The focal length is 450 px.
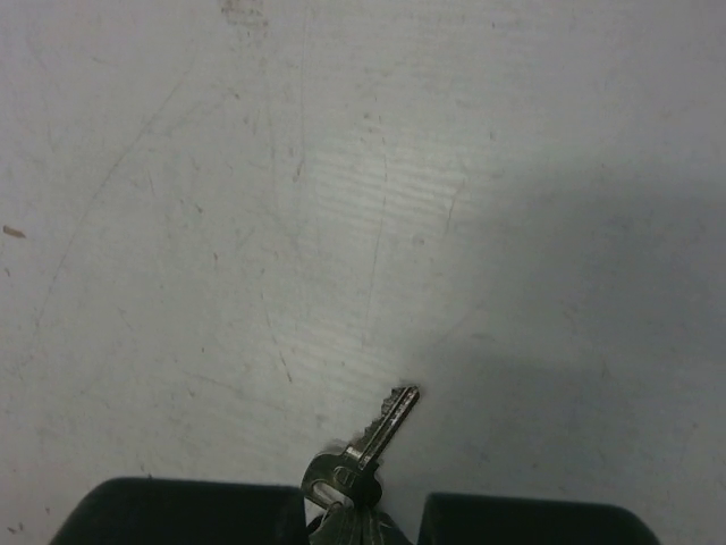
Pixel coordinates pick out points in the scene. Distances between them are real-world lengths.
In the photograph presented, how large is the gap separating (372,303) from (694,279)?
7.6 cm

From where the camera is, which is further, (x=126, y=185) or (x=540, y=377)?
(x=126, y=185)

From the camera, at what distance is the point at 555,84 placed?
0.100m

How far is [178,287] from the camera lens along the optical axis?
0.473 ft

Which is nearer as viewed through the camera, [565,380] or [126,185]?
[565,380]

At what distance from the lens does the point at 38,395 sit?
17.6cm

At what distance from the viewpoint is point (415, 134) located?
0.112 metres

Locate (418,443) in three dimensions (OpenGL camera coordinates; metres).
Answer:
(0.016, -0.050, -0.128)

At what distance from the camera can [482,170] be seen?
0.109 m

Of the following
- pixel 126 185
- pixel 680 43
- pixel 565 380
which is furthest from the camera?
pixel 126 185

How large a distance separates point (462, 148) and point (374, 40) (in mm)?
35

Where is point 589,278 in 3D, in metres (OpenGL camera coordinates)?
(0.055, -0.002, -0.106)

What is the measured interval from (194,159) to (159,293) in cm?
4.6

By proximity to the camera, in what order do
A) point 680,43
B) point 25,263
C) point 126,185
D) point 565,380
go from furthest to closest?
point 25,263 > point 126,185 > point 565,380 > point 680,43

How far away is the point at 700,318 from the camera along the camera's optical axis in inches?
3.95

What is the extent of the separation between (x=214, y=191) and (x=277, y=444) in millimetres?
82

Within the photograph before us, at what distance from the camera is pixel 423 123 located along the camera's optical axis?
111 mm

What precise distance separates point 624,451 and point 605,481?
0.033 ft

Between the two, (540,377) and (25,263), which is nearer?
(540,377)

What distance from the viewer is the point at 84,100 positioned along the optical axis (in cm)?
14.2

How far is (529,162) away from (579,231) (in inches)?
0.78

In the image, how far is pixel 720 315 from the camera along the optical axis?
9.9 centimetres

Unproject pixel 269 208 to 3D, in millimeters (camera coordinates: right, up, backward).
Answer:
(-26, 18, -129)
